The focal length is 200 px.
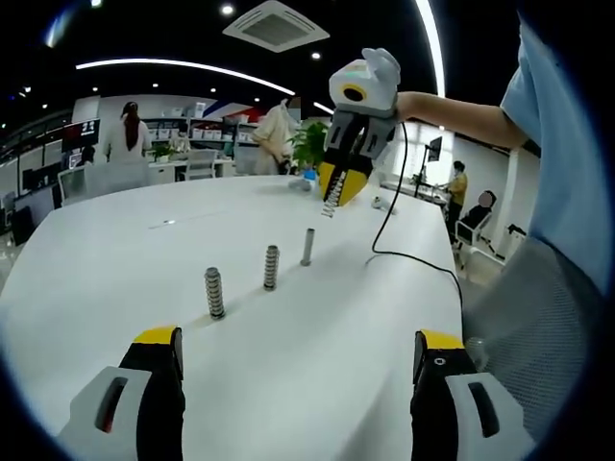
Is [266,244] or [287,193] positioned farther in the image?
[287,193]

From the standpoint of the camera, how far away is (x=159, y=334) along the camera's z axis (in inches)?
2.87

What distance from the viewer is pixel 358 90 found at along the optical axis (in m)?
0.168

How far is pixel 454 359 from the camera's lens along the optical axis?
0.060 metres

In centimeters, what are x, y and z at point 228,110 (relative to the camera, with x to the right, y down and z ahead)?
(-221.6, -383.0, 491.3)

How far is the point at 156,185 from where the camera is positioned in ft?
2.569

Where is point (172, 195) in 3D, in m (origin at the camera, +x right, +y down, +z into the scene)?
(-0.481, -0.161, 0.631)

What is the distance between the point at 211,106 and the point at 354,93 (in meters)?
6.255

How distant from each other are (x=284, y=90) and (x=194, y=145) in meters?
2.685

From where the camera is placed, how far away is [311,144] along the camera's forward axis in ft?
2.473

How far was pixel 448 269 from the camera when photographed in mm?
366

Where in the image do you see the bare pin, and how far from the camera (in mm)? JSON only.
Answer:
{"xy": [308, 247], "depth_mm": 307}

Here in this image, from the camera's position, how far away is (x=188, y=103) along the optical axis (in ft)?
13.008

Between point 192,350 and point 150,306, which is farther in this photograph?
point 150,306

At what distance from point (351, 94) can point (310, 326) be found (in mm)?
258

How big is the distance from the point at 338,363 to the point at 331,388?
2.9 centimetres

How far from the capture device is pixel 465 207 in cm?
376.4

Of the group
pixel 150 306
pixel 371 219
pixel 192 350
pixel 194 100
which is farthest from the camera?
pixel 194 100
